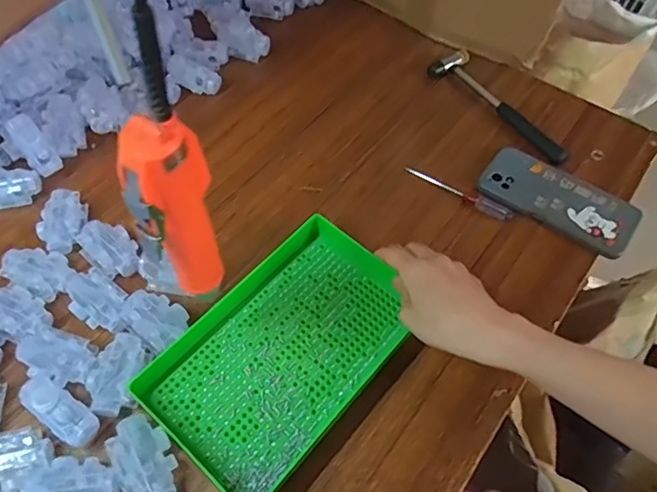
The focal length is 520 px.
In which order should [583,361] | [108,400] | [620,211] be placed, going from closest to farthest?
[583,361] < [108,400] < [620,211]

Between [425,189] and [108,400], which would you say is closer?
[108,400]

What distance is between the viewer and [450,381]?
1.582 feet

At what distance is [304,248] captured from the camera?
21.01 inches

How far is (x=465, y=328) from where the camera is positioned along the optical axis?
0.411 m

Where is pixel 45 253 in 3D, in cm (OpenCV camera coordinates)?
(-28.6, 0.7, 51.5)

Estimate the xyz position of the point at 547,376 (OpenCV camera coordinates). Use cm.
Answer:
(15.8, 9.5, 39.1)

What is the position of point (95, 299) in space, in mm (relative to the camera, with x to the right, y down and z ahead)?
(-219, 51, 483)

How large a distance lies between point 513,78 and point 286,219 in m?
0.371

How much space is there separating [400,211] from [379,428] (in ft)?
0.788

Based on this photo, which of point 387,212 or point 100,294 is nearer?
point 100,294

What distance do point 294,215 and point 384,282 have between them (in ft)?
0.421

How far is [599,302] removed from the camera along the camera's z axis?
28.66 inches

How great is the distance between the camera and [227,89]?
2.219 feet

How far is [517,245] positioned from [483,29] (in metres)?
0.313

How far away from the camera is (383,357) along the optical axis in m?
0.485

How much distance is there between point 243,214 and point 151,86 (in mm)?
324

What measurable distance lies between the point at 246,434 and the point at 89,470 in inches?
4.97

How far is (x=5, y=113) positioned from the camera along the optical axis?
0.601 metres

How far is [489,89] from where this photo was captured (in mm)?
674

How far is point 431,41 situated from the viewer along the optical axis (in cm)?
74.9

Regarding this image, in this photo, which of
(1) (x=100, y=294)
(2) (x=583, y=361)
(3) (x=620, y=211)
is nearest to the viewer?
(2) (x=583, y=361)
